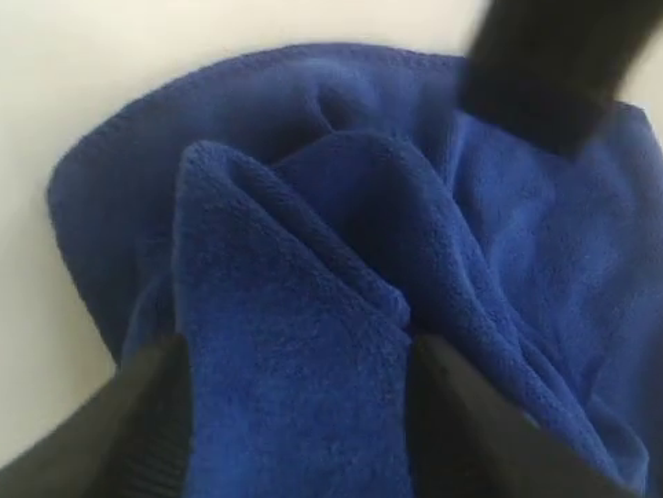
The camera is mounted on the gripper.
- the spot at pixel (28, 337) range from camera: 196 mm
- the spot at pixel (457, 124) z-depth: 226 mm
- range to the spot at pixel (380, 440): 163 mm
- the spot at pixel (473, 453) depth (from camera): 83 mm
